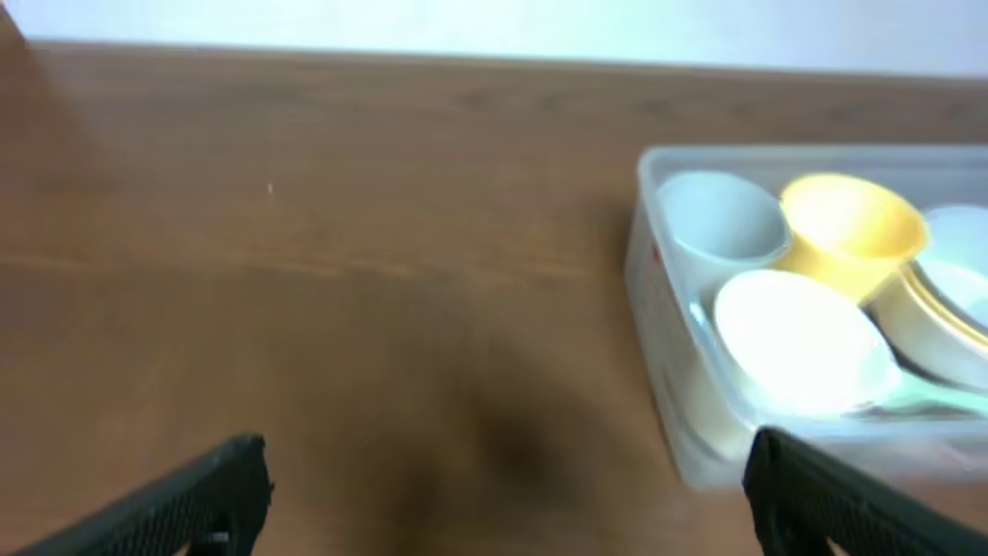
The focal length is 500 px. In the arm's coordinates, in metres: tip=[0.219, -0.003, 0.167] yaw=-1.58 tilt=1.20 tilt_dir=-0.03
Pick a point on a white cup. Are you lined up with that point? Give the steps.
White cup: at (721, 213)
Where the gripper would land if it went straight down: below the image
Error right in the image ≈ 0.148 m
Error up in the image ≈ 0.202 m
Image right, in the arm's axes = (cos(yaw), sin(yaw)) = (cos(-1.58), sin(-1.58)) = (-0.009, -1.000)
Image up, in the arm's axes = (-sin(yaw), cos(yaw)) = (1.000, -0.009)
Move = error right * image right + error up * image up = 0.148 * (-0.009, -1.000) + 0.202 * (1.000, -0.009) = (0.201, -0.150) m
Target = tip + move = (0.219, -0.003) + (0.201, -0.150) = (0.420, -0.153) m
Length of the move = sqrt(0.201^2 + (-0.150)^2) = 0.251 m
Lined up (within 0.02 m)? 0.251 >= 0.02, so no
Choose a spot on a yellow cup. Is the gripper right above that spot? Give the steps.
Yellow cup: at (859, 226)
Where the gripper would land if it went straight down: below the image
Error right in the image ≈ 0.229 m
Error up in the image ≈ 0.191 m
Image right, in the arm's axes = (cos(yaw), sin(yaw)) = (cos(-1.58), sin(-1.58)) = (-0.009, -1.000)
Image up, in the arm's axes = (-sin(yaw), cos(yaw)) = (1.000, -0.009)
Move = error right * image right + error up * image up = 0.229 * (-0.009, -1.000) + 0.191 * (1.000, -0.009) = (0.189, -0.231) m
Target = tip + move = (0.219, -0.003) + (0.189, -0.231) = (0.408, -0.234) m
Length of the move = sqrt(0.189^2 + (-0.231)^2) = 0.298 m
Lined up (within 0.02 m)? 0.298 >= 0.02, so no
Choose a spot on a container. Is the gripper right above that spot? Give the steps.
Container: at (923, 442)
Where the gripper would land if it went straight down: below the image
Error right in the image ≈ 0.186 m
Error up in the image ≈ 0.051 m
Image right, in the arm's axes = (cos(yaw), sin(yaw)) = (cos(-1.58), sin(-1.58)) = (-0.009, -1.000)
Image up, in the arm's axes = (-sin(yaw), cos(yaw)) = (1.000, -0.009)
Move = error right * image right + error up * image up = 0.186 * (-0.009, -1.000) + 0.051 * (1.000, -0.009) = (0.049, -0.186) m
Target = tip + move = (0.219, -0.003) + (0.049, -0.186) = (0.268, -0.189) m
Length of the move = sqrt(0.049^2 + (-0.186)^2) = 0.192 m
Lined up (within 0.02 m)? 0.192 >= 0.02, so no
